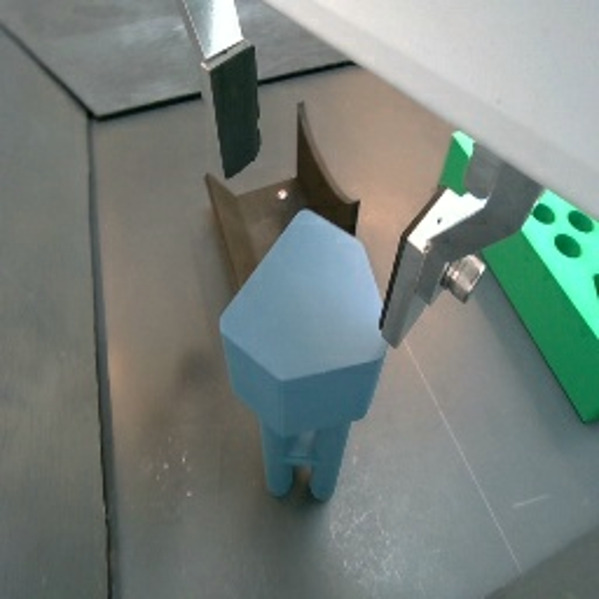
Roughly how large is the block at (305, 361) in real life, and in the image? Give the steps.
True size ≈ 14.8 cm
Endpoints: (291, 224), (319, 496)
Apparent size = sqrt((319 - 291)^2 + (496 - 224)^2) = 273 px
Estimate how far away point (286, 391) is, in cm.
13.6
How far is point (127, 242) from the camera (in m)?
0.368
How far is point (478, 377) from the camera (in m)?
0.301
